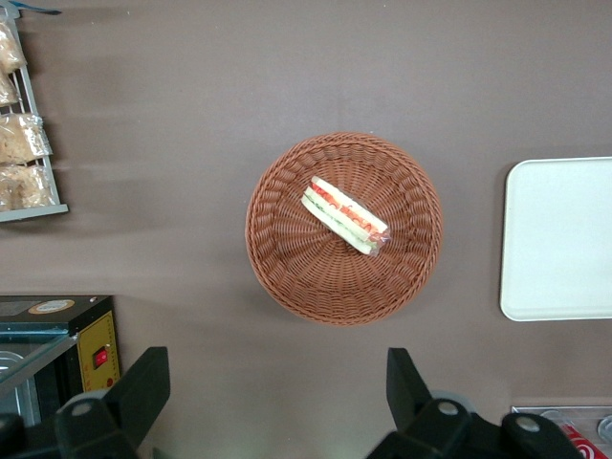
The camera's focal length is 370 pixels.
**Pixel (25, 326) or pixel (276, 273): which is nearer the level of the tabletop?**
pixel (276, 273)

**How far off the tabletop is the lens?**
602 millimetres

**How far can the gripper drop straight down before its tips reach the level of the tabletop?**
451 millimetres

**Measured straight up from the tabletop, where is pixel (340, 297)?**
21 millimetres

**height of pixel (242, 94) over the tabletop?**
0 millimetres

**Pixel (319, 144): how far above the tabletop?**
60 millimetres

